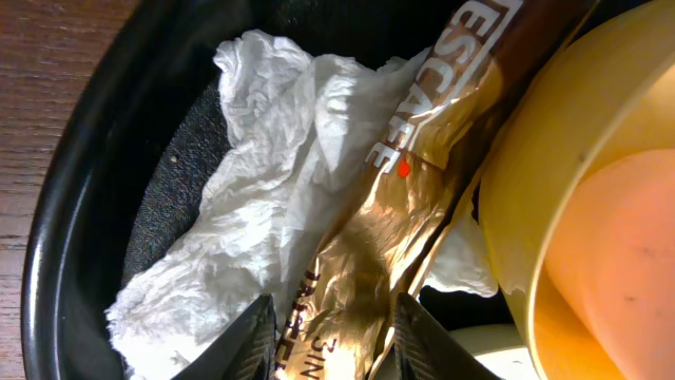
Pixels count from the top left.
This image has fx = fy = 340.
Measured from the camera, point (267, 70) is 9 cm away.
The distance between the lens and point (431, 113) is 8 cm.
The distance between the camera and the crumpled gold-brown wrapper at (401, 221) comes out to 9 cm.
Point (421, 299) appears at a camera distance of 12 cm.
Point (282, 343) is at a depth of 9 cm.
